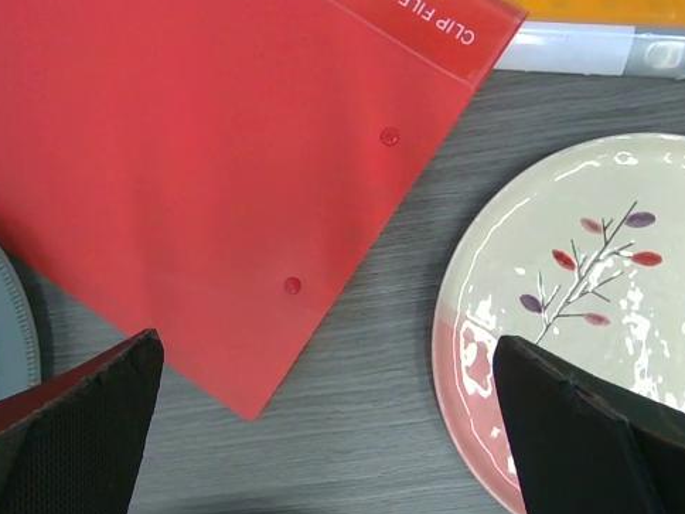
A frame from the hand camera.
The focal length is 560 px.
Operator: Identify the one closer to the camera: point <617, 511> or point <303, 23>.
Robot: Point <617, 511>, it seems.
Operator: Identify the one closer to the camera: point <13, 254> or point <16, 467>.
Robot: Point <16, 467>, it seems.
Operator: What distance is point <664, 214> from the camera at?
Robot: 0.275 metres.
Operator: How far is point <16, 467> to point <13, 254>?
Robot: Somewhere around 0.258 metres.
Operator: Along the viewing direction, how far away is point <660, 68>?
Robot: Close to 0.280 metres.
